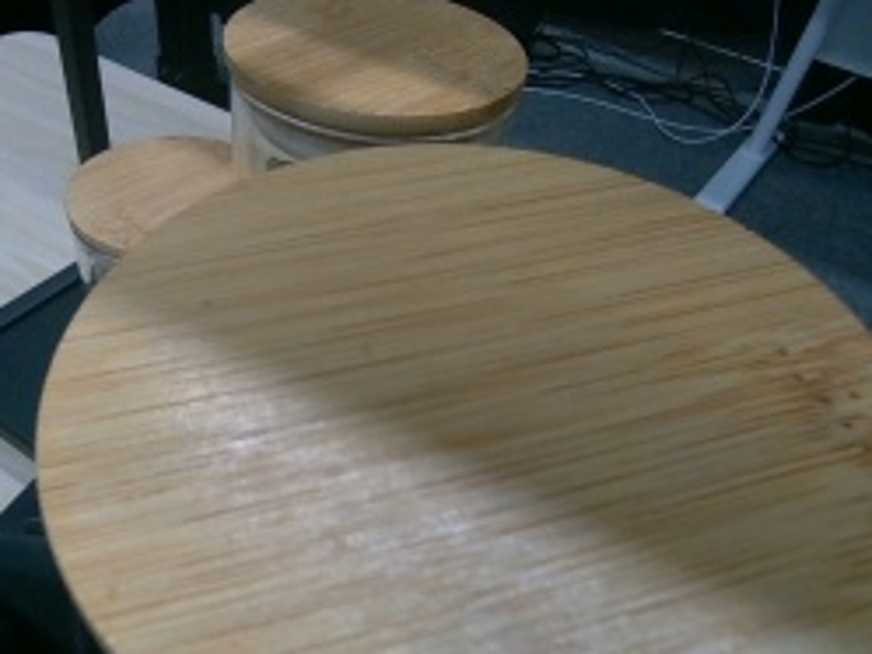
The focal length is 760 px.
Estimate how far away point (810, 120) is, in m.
1.86
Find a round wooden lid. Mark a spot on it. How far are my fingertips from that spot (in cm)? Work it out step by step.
Where the fingertips would meet: pixel (423, 438), depth ≈ 11.2 cm
Round wooden lid: pixel (372, 61), depth ≈ 16.1 cm
Ahead = object depth − fingertip depth = 16.1 − 11.2 = 4.9 cm
Right of the fingertips ≈ -0.7 cm
Down from the fingertips ≈ -7.7 cm
Distance = √(ahead² + right² + down²) = √(4.9² + (-0.7)² + (-7.7)²) = 9.2 cm
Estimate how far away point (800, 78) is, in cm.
161.3
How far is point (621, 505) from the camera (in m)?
0.07
